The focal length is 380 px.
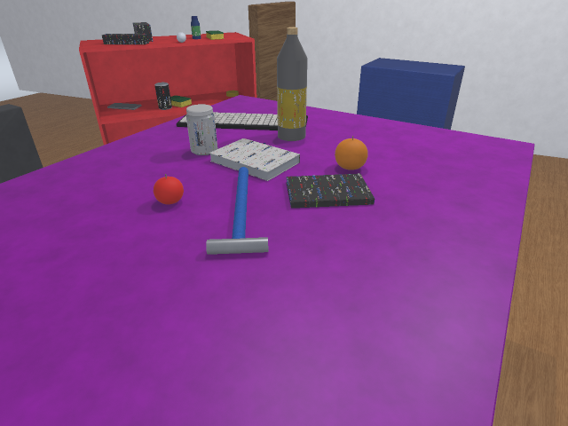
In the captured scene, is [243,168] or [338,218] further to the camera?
[243,168]

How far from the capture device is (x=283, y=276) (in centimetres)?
64.7

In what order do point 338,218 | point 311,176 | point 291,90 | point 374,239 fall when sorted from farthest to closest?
point 291,90
point 311,176
point 338,218
point 374,239

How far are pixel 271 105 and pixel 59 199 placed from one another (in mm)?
880

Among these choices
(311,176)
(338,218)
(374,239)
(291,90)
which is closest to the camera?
(374,239)

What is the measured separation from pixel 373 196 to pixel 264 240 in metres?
0.294

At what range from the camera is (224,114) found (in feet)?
4.443

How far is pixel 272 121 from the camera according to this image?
129.6cm

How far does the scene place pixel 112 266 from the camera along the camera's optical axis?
67.0 centimetres

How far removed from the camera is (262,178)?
95.8 cm

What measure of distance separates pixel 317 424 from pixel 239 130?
999 millimetres

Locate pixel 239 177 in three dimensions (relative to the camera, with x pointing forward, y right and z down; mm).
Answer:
(919, -107, -86)

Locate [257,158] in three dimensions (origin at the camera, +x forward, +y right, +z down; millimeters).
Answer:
(1007, -69, -143)

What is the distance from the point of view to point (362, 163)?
973 mm

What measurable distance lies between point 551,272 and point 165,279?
189.7 cm

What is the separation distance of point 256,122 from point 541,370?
1.330 meters

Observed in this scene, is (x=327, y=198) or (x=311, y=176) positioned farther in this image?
(x=311, y=176)

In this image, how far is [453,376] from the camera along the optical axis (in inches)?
19.02

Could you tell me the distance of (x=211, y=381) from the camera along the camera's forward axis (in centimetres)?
47.9

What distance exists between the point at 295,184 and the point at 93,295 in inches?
19.00

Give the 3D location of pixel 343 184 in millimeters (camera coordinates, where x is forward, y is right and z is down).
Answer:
(901, 140, -68)

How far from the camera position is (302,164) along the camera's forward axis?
1.033 metres
